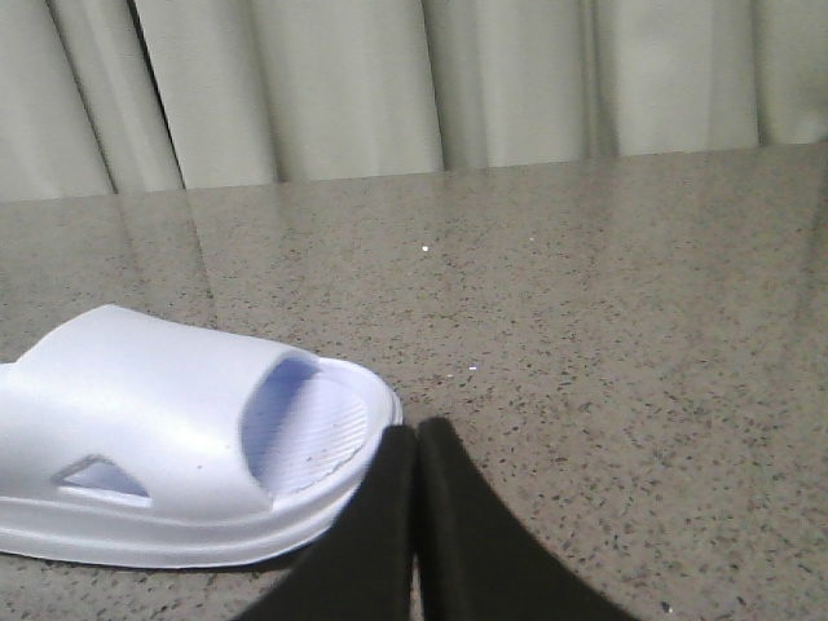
The forward offset of the slipper near (164,445) from the gripper's fingertips along the tool axis is 2.7 inches.
To grasp the slipper near (164,445), the jaws have to slide left.
